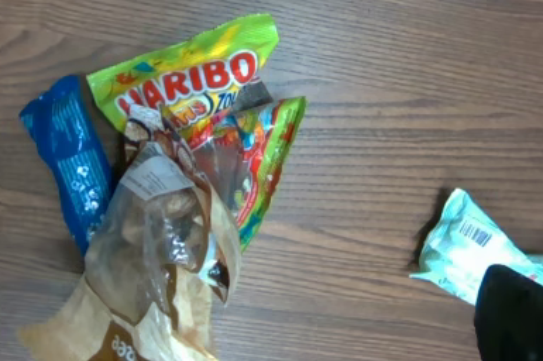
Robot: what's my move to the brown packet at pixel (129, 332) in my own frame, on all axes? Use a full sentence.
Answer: The move that takes the tool tip to the brown packet at pixel (129, 332), in its own frame, is 0.059 m to the left, 0.156 m down and 0.119 m forward.
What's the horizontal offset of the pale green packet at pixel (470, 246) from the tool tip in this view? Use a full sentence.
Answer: Centering the tool tip on the pale green packet at pixel (470, 246) calls for a sideways translation of 0.193 m to the right.
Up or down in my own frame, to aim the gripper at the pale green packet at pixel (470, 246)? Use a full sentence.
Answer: To aim directly at the pale green packet at pixel (470, 246), the end effector must shift, in its own frame, down.
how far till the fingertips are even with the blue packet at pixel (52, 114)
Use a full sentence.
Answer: Moving straight along its axis, the tool tip reaches the level of the blue packet at pixel (52, 114) after 0.204 m.
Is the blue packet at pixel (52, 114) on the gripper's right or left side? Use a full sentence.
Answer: To grasp the blue packet at pixel (52, 114), the jaws have to slide left.
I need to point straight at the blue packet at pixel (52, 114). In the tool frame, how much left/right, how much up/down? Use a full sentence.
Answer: Aligning the claw with the blue packet at pixel (52, 114) in the gripper's own frame takes 0.116 m to the left and 0.053 m down.
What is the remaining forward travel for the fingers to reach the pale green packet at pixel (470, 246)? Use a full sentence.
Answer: To be level with the pale green packet at pixel (470, 246), the gripper must still advance 0.215 m.
